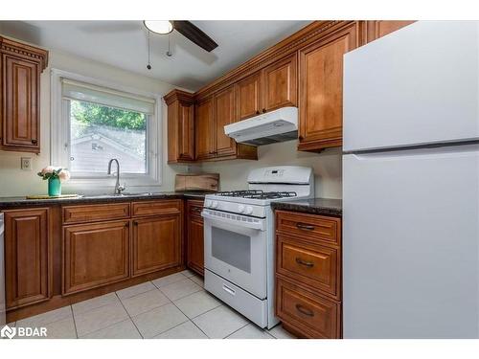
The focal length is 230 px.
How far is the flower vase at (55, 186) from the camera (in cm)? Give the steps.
Edges: (54, 176), (54, 197)
Real size ≈ 18.3 cm
Size in pixels = 197 - 176 = 21 px
Depth = focal length * real size / size in pixels = 230 * 18.3 / 21 = 200.4 cm
